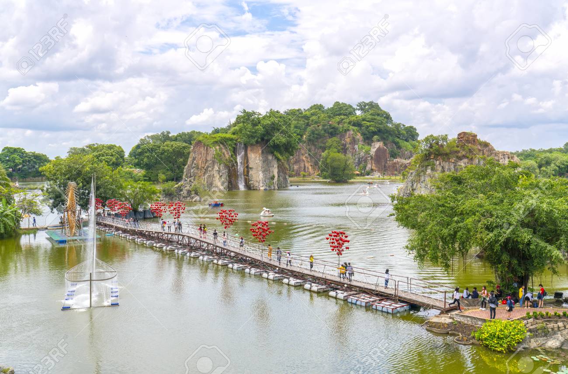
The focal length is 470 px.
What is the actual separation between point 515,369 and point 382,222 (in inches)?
1769

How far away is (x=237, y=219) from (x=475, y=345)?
4953cm

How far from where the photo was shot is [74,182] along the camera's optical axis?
61875 mm

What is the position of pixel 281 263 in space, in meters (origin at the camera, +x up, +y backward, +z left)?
(-6.01, -37.06, 0.22)

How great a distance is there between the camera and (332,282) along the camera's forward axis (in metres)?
32.5

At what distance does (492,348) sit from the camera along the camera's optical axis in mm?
21875

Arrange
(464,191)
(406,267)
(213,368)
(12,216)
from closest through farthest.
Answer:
1. (213,368)
2. (464,191)
3. (406,267)
4. (12,216)

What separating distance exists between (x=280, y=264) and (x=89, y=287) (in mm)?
13962

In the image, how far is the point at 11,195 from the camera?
59.5 metres

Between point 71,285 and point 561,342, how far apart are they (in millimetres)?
29189

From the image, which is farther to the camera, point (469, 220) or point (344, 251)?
point (344, 251)

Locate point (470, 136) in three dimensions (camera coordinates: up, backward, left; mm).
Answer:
(8150, -76375, -30096)

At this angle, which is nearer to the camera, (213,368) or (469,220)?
(213,368)

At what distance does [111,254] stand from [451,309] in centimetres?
3297

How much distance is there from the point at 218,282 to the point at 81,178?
37.3 metres

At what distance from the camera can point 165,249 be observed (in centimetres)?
4931

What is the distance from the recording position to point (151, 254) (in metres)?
47.4

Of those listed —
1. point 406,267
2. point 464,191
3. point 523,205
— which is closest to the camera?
point 523,205

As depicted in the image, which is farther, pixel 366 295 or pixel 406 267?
pixel 406 267

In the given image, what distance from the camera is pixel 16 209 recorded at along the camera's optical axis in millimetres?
55125

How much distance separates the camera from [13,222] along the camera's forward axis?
177 ft

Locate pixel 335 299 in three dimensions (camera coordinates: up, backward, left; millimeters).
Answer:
(-7180, -30297, -3289)

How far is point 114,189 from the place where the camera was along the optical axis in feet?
226
